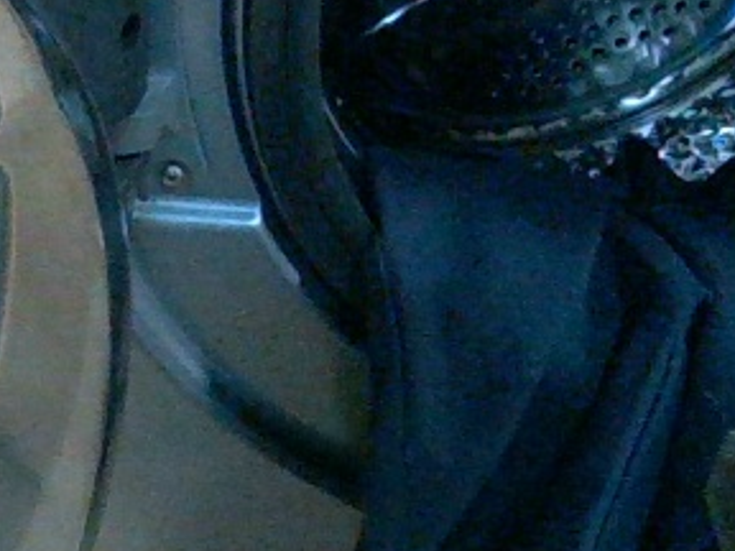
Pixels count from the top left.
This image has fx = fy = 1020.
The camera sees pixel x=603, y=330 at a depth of 46.0 centimeters.
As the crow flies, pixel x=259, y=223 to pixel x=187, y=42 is 8.6 centimeters.
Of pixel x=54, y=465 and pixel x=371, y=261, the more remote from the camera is pixel x=371, y=261.
